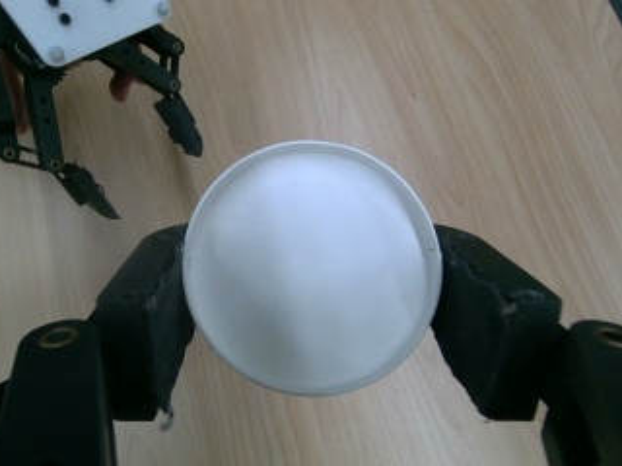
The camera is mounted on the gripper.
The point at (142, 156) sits 335 millimeters from the camera.
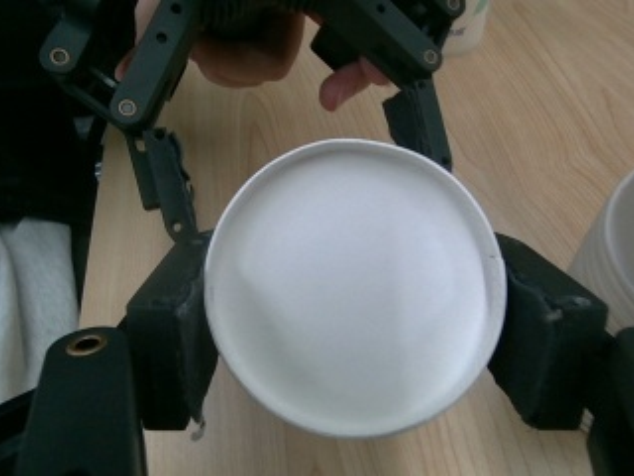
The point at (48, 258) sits 304 millimeters from the camera.
